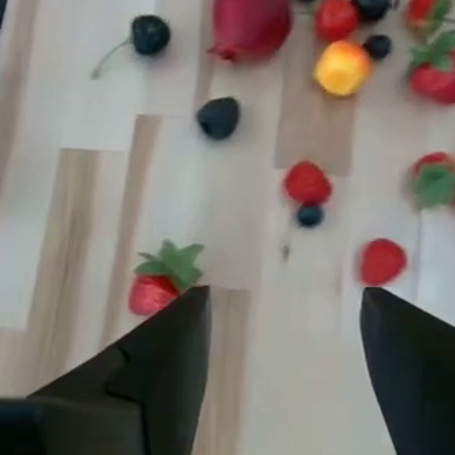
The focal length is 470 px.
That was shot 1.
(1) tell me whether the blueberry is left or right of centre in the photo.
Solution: right
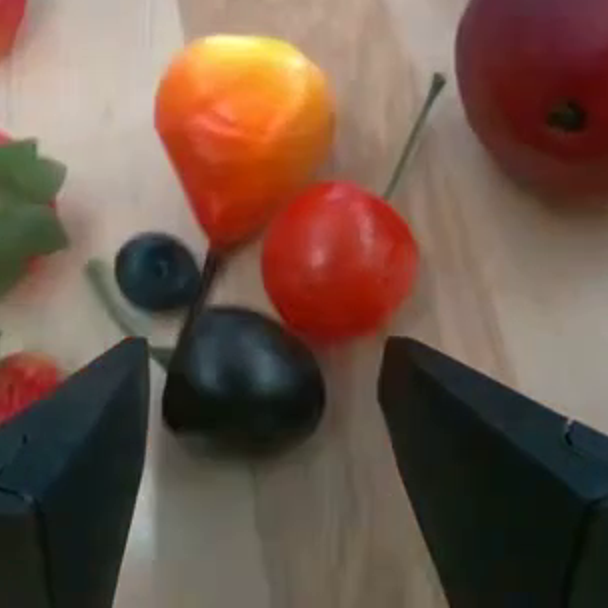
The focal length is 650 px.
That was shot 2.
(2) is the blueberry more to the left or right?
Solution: left
